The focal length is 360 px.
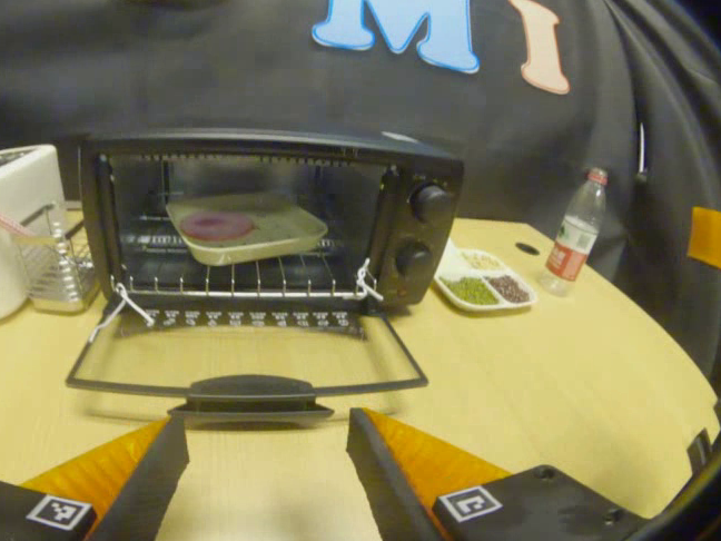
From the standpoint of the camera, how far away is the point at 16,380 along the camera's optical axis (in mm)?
196

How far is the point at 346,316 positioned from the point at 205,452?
0.748 feet

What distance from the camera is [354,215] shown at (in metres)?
0.391

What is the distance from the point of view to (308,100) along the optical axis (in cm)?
55.1

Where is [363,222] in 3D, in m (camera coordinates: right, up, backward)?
(0.004, 0.057, -0.370)

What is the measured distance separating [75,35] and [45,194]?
1.163 ft

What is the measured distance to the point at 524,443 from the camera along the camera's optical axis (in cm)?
28.1

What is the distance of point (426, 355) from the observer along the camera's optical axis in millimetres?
372

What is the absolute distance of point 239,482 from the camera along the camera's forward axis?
20.1 centimetres

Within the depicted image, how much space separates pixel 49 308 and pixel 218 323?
207 millimetres

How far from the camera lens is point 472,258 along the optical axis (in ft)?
1.850

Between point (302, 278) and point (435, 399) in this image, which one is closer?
point (435, 399)

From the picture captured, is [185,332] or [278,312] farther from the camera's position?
[278,312]

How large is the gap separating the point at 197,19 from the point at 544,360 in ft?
2.487

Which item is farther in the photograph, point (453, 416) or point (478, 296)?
point (478, 296)

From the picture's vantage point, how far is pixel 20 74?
0.304 metres

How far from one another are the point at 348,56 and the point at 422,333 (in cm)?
52.6

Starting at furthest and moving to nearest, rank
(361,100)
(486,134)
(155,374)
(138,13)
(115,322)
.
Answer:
1. (486,134)
2. (361,100)
3. (138,13)
4. (115,322)
5. (155,374)

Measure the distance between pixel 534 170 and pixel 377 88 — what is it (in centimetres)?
46.8

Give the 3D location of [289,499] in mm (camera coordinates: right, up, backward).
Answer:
(-35, -182, -200)

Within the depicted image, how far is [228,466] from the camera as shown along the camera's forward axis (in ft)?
0.689

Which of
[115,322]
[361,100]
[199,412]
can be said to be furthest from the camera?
[361,100]

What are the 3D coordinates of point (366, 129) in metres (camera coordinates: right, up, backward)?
(0.025, 0.291, -0.614)
